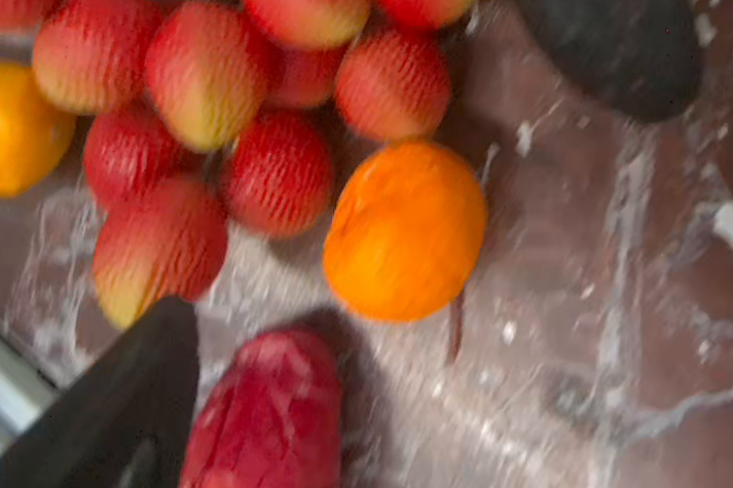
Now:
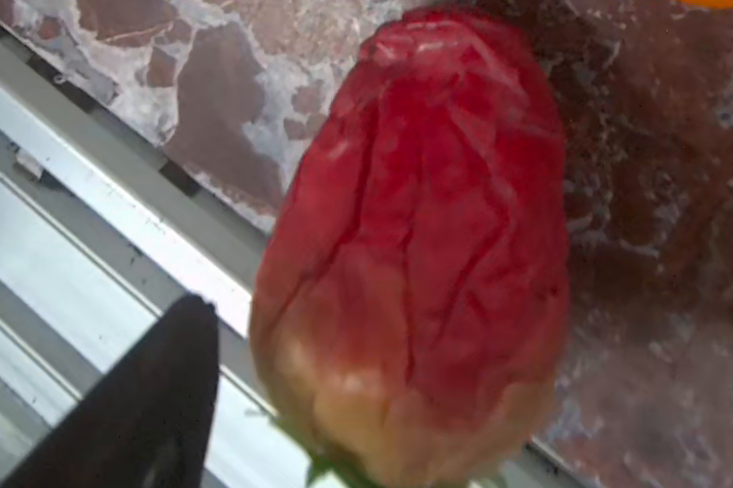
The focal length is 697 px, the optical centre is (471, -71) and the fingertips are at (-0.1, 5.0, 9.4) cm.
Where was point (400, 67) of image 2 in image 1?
[249, 365]
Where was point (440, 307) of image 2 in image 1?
out of view
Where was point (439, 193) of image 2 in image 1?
[256, 439]
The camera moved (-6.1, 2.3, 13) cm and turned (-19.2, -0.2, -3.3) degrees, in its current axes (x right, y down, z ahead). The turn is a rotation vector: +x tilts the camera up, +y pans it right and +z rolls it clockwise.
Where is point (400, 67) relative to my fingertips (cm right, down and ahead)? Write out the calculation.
Same point in image 1: (249, 365)
Lens distortion: small
With the camera's turn undone = (249, 365) rotated by (19.2, 0.2, 3.3) degrees = (265, 77)
Disparity in x = 265 - 400 = -135 px
Pixels from centre = 265 - 471 = -206 px
Depth = (focal length * move right - pixels from centre * move ahead) / disparity = (697 * (-6.1) - (-206) * 13) / (-135) = (-4251.7 - (-2678)) / (-135) = -1573.7 / (-135) = 11.7 cm
Right of the camera ~ -1.2 cm
Down from the camera ~ 2.1 cm
From the fingertips = (right, down, depth) - fingertips = (-1.2, 2.1, 11.7) - (-0.1, 5.0, 9.4) = (-1.1, -2.9, 2.3) cm
Is that point where the fingertips would close? no
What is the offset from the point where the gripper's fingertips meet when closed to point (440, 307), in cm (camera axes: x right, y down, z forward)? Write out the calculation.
Same point in image 1: out of view, so can't triangulate
Estimated depth ~ 9.1 cm
Right of the camera ~ -0.4 cm
Down from the camera ~ 4.6 cm
From the fingertips = (right, down, depth) - fingertips = (-0.4, 4.6, 9.1) - (-0.1, 5.0, 9.4) = (-0.3, -0.4, -0.3) cm
Is that point where the fingertips would close? yes
